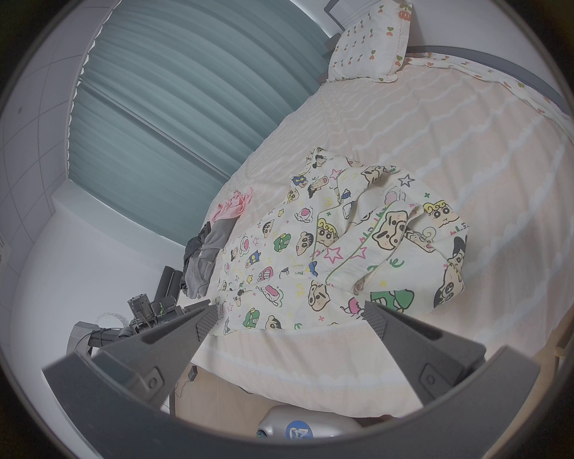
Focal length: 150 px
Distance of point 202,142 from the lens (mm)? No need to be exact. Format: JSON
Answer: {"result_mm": 1303}
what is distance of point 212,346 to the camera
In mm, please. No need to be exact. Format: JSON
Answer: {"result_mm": 367}
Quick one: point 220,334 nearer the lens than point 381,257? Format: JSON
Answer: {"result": false}
